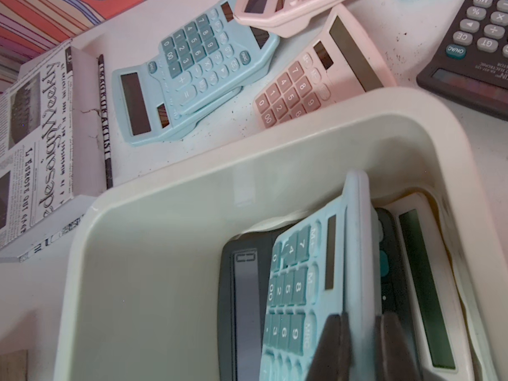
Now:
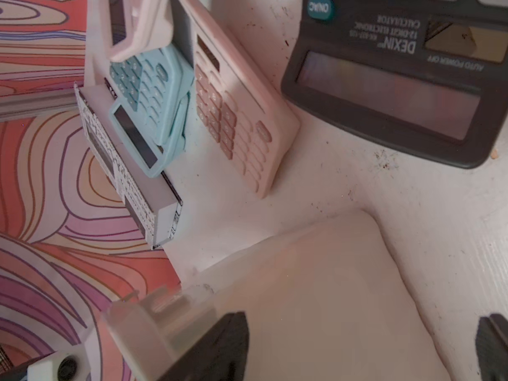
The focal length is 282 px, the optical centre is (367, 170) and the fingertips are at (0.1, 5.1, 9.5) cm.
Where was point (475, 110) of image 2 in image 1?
out of view
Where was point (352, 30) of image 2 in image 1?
[478, 65]
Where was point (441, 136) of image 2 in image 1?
out of view
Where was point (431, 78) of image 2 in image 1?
out of view
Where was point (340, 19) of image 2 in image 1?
[468, 60]
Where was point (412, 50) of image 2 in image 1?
out of view
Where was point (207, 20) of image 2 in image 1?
[357, 31]
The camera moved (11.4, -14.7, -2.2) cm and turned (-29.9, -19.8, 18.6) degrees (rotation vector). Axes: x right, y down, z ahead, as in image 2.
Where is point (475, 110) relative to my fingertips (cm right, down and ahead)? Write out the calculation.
Match in image 1: out of view, so can't triangulate
Depth ≈ 11.5 cm
Right of the camera = (x − centre x) × depth / focal length = (475 − 367) × 11.5 / 282 = 4.4 cm
Down from the camera = (y − centre y) × depth / focal length = (110 − 170) × 11.5 / 282 = -2.4 cm
Offset = (right, down, depth) − fingertips = (4.4, -2.4, 11.5) − (0.1, 5.1, 9.5) = (4.3, -7.5, 2.0) cm
Would the fingertips close on that exact spot? no
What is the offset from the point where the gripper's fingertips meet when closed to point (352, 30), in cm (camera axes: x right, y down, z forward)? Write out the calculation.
Match in image 1: (478, 65)
Lens distortion: small
Corrected for the turn = (478, 65) rotated by (29.9, 19.8, -18.6) degrees = (619, -354)
Parallax in y = -354 − 30 = -384 px
Pixels from centre = -354 − 170 = -524 px
Depth = (focal length × move down − pixels from centre × move ahead) / parallax = (282 × (-14.7) − (-524) × (-2.2)) / (-384) = (-4145.4 − 1152.8) / (-384) = -5298.2 / (-384) = 13.8 cm
Right of the camera ≈ -0.7 cm
Down from the camera ≈ -6.4 cm
Offset = (right, down, depth) − fingertips = (-0.7, -6.4, 13.8) − (0.1, 5.1, 9.5) = (-0.8, -11.5, 4.3) cm
Would the fingertips close on that exact spot? no
